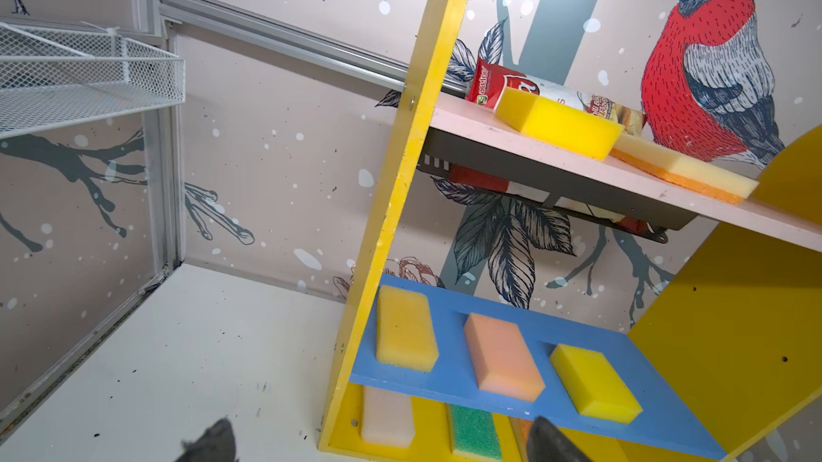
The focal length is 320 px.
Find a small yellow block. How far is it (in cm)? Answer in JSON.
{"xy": [599, 392], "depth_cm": 39.0}
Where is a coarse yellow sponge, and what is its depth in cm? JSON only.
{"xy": [408, 349], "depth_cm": 37.3}
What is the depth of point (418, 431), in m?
0.466
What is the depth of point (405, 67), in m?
0.489
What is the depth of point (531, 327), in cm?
51.9
